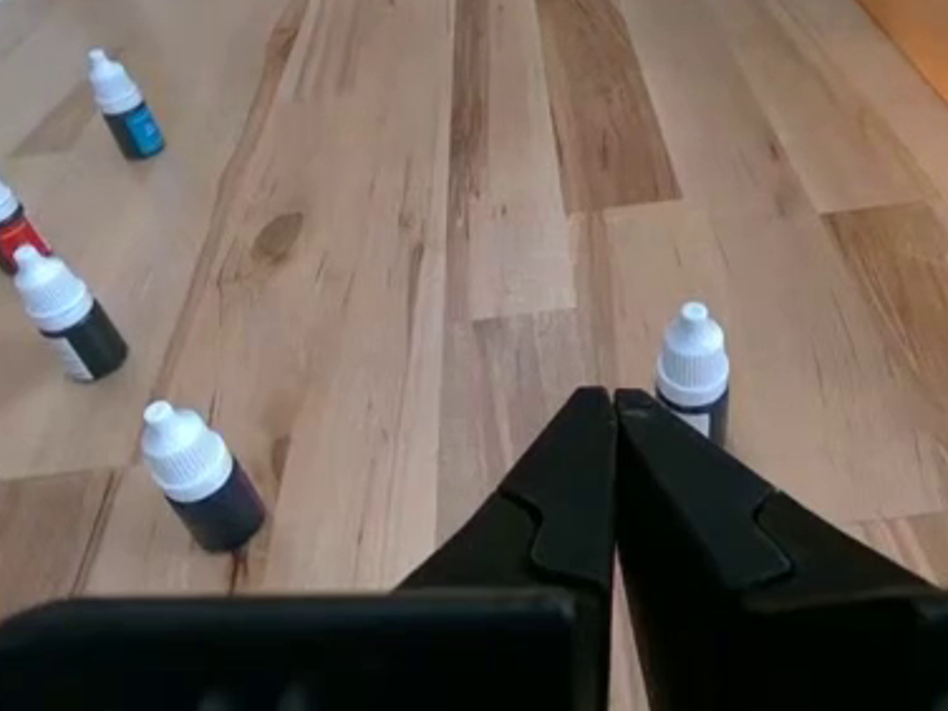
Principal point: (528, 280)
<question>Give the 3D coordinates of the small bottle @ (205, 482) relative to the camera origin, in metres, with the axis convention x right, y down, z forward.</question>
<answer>(-0.078, 0.048, 0.196)</answer>
